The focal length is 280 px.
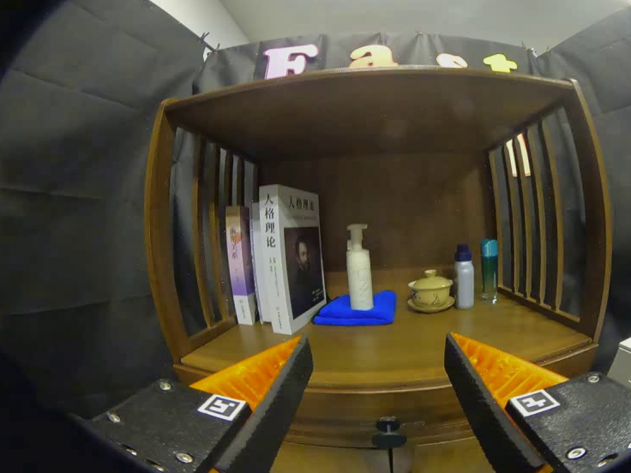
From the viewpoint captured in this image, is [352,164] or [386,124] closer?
[386,124]

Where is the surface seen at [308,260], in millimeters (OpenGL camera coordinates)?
(-14, -49, -508)

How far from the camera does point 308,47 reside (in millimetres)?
1008

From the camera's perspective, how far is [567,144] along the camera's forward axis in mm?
783

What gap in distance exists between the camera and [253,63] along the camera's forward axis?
40.93 inches

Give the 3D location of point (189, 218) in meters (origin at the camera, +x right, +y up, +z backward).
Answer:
(-0.467, 0.066, -0.963)

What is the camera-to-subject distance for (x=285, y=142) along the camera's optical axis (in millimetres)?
482

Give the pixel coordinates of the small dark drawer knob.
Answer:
(387,434)

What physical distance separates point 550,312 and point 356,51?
50.14 inches

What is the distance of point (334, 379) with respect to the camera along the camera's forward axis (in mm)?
277

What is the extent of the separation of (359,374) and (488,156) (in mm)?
557

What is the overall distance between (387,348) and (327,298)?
0.873 feet

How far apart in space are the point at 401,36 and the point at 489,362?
56.24 inches

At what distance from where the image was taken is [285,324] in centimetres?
42.4

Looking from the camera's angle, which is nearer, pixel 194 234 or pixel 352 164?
pixel 194 234

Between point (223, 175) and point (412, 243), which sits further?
point (412, 243)

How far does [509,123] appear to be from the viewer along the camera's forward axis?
1.129 feet

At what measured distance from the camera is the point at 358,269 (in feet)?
1.63
